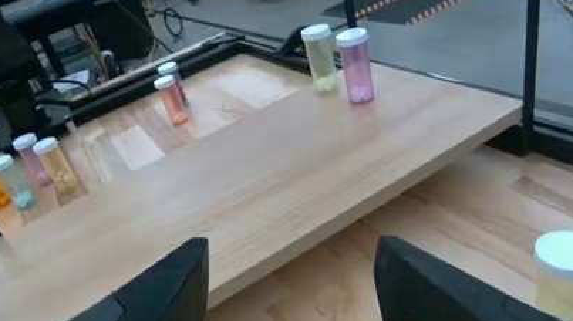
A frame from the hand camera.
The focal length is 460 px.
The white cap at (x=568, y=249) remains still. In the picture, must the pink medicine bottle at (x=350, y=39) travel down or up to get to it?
Down.
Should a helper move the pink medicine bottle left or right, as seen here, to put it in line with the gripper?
Left.
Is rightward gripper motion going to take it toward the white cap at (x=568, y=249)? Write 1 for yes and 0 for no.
1
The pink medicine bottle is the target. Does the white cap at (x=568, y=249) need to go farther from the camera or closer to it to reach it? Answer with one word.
Farther.
